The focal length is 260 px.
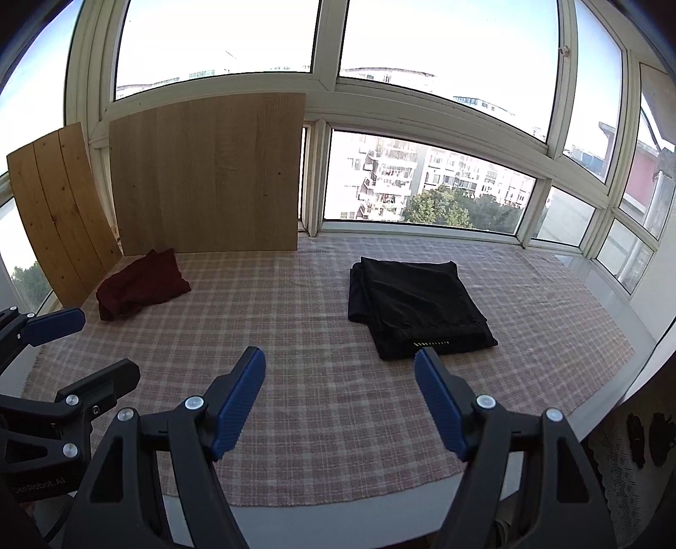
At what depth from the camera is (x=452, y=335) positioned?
1.329 ft

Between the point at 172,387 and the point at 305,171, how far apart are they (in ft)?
1.85

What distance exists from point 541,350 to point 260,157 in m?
0.76

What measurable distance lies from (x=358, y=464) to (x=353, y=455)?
0.044ft

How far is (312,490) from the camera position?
0.24 meters

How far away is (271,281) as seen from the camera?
538mm

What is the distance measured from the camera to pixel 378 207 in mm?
745

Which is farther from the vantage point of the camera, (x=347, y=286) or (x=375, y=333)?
(x=347, y=286)

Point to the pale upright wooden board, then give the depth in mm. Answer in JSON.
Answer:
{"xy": [211, 173], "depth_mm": 515}

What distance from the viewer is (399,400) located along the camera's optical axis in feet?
1.14

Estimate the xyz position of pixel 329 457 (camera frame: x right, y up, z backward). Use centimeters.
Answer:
(-1.3, -22.0, -27.5)

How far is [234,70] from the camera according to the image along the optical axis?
0.42 meters

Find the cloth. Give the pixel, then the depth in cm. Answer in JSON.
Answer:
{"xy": [304, 338], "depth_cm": 42.8}

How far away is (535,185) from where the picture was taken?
716 millimetres

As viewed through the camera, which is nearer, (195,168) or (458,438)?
(458,438)

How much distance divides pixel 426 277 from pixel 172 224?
0.63 meters

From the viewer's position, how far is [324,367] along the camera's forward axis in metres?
0.39

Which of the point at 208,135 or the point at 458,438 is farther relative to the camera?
the point at 208,135

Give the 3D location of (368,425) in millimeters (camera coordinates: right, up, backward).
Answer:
(39, -195, -315)
